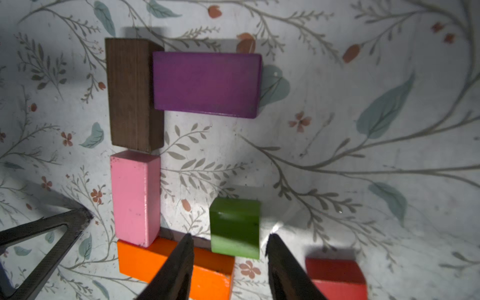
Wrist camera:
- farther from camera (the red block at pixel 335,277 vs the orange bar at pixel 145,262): orange bar
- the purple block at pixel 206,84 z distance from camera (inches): 3.4
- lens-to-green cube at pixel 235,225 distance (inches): 3.9
